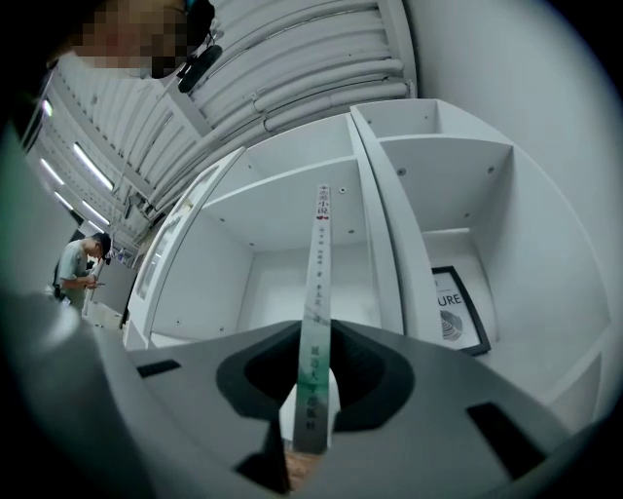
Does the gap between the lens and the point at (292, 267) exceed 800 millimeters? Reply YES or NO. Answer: NO
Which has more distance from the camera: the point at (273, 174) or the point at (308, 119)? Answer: The point at (308, 119) is the more distant one.
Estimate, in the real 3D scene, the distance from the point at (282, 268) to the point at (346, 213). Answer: That's roughly 247 millimeters.
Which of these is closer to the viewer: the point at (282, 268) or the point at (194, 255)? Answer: The point at (194, 255) is nearer.
